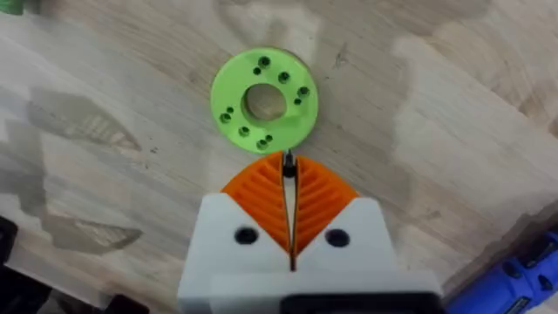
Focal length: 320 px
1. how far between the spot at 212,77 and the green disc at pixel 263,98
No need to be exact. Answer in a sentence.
Measured point to point, the spot at 212,77 and the green disc at pixel 263,98 are 5 centimetres apart.
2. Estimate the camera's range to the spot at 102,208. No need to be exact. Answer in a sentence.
The camera depth at the spot at 102,208 is 33 centimetres.
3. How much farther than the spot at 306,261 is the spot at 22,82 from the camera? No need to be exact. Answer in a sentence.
The difference in camera distance, the spot at 22,82 minus the spot at 306,261, is 16 centimetres.
